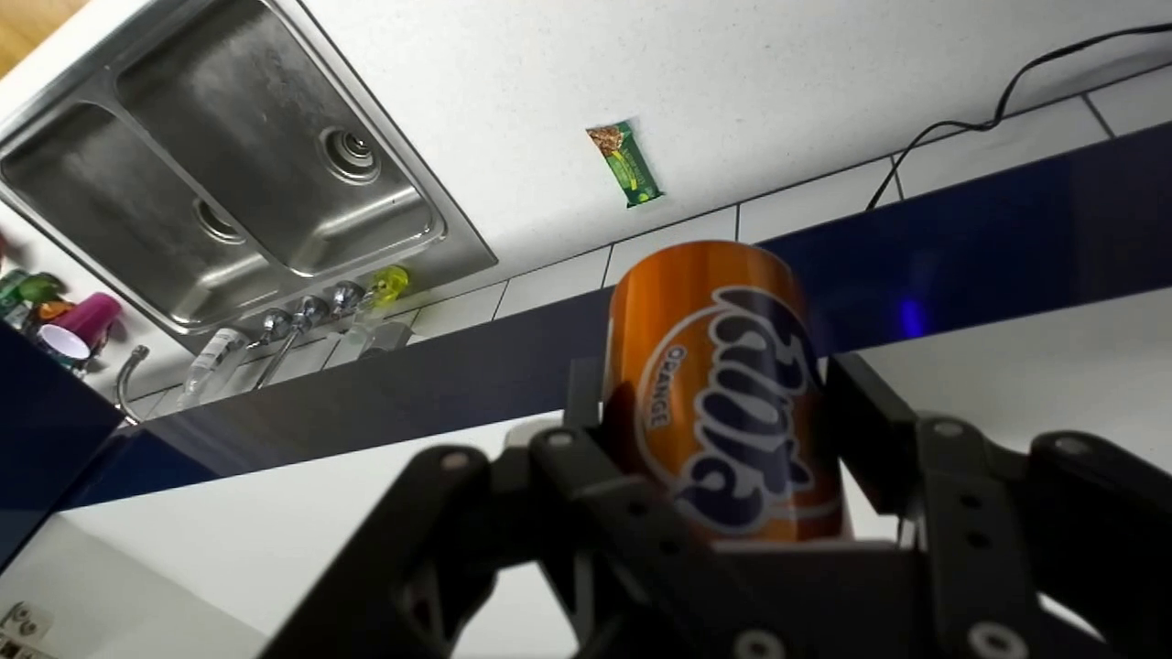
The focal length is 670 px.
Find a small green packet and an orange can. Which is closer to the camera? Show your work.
Small green packet: pixel (612, 138), depth ≈ 88.6 cm
Orange can: pixel (710, 381), depth ≈ 14.0 cm
Compare the depths: 14.0 < 88.6
Closer to the camera: orange can
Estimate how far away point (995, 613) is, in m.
0.075
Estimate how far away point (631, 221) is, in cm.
97.2
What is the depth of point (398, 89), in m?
0.903
